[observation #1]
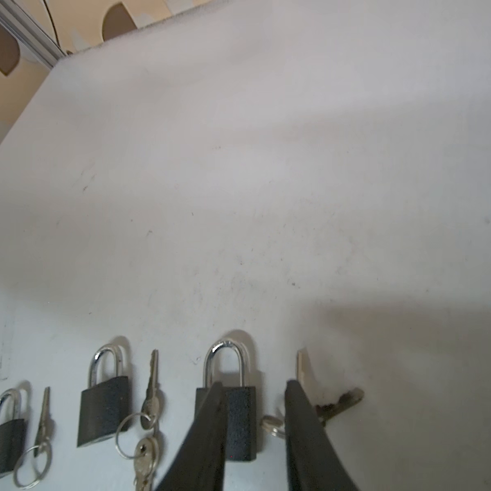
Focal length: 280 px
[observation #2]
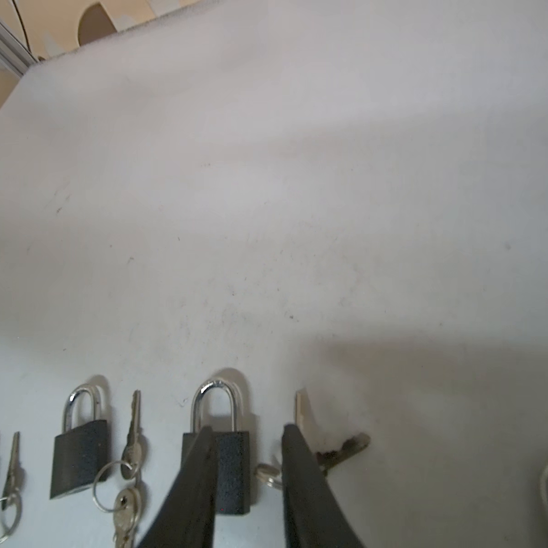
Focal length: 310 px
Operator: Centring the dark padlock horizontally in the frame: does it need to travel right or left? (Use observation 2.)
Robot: Right.
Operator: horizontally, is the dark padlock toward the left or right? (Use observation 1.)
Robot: Left.
